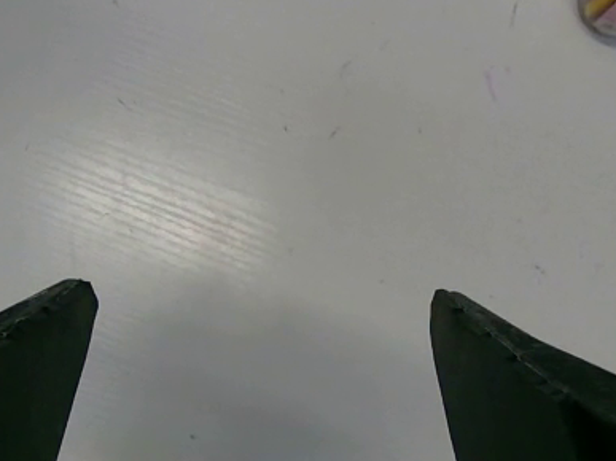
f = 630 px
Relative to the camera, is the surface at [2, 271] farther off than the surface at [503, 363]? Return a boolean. true
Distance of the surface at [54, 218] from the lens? 32.5 cm
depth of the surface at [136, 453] 32.3 cm
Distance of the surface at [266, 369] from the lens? 33.8 cm
